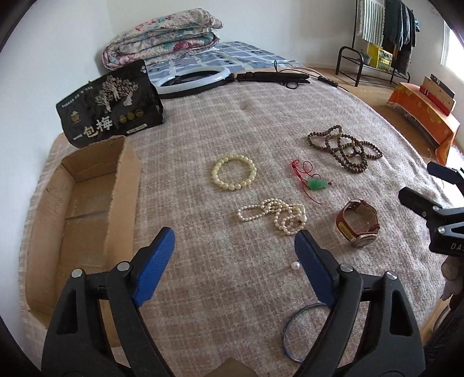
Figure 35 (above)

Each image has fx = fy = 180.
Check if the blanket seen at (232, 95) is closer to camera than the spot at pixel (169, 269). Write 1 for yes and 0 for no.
0
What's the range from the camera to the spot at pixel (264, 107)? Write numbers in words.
fourteen inches
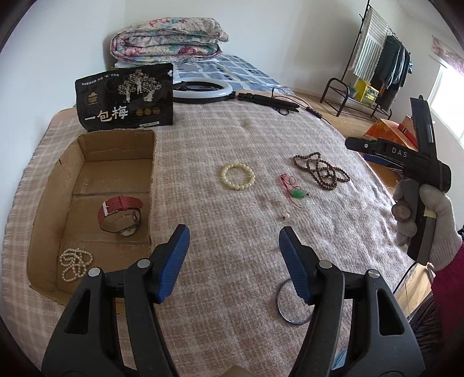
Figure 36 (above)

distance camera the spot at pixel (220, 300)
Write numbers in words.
seven inches
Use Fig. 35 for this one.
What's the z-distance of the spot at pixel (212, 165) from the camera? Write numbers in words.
ten inches
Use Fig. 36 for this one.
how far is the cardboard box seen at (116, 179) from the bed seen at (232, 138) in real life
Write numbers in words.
ten inches
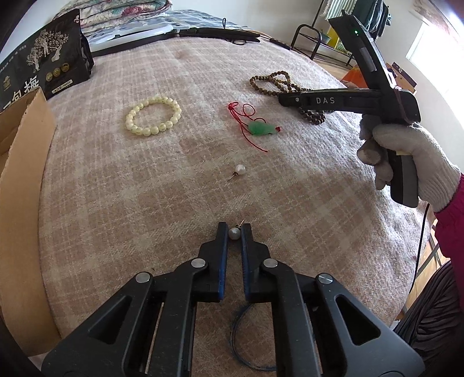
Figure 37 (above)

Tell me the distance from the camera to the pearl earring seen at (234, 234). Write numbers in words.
five inches
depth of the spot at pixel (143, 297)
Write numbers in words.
two inches
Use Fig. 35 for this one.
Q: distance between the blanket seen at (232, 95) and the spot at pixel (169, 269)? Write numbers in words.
fifteen inches
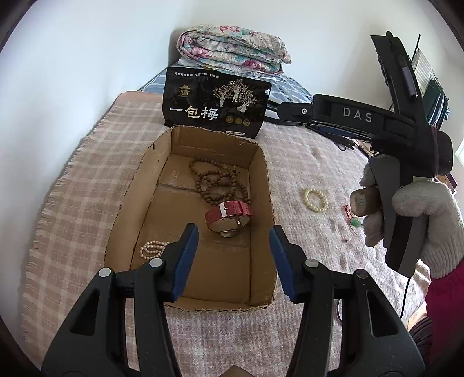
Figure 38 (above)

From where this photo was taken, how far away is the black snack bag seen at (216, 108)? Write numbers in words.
fifteen inches
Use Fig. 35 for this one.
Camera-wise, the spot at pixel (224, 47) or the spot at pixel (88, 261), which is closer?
the spot at pixel (88, 261)
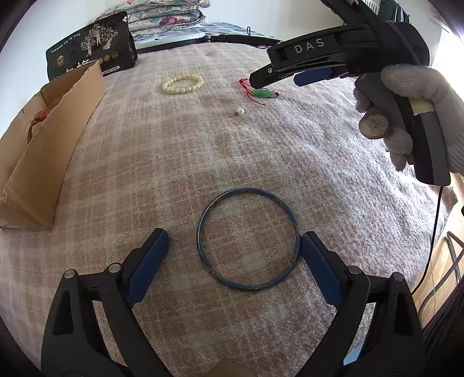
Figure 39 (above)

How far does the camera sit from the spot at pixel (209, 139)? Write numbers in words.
six inches
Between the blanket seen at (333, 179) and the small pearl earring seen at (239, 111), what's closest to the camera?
the blanket
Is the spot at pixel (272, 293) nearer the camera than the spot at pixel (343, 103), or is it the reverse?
the spot at pixel (272, 293)
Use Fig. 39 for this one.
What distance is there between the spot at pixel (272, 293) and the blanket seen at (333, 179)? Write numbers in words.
four inches
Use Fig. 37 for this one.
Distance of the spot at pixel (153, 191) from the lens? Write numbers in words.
five inches
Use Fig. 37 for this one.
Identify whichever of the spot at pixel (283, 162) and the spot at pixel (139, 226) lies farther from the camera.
the spot at pixel (283, 162)
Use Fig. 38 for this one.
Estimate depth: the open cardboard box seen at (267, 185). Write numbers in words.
ten inches
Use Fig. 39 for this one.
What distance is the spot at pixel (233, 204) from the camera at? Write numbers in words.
five inches
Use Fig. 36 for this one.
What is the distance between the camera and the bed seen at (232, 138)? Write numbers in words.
fifteen inches
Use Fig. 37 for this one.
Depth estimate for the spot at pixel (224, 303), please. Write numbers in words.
four inches
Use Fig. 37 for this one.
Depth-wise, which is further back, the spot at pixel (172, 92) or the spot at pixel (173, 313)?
the spot at pixel (172, 92)
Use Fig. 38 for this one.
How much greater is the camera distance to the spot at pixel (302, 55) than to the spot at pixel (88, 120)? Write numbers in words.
thirty-eight inches
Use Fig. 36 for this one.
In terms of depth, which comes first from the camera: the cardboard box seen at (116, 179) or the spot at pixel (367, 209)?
the cardboard box seen at (116, 179)
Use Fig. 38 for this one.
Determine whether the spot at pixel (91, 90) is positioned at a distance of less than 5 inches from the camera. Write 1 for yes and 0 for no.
0
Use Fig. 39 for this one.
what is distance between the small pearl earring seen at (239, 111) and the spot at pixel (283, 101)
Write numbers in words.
three inches
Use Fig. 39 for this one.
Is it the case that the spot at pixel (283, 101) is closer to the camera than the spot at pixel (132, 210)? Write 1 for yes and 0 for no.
0
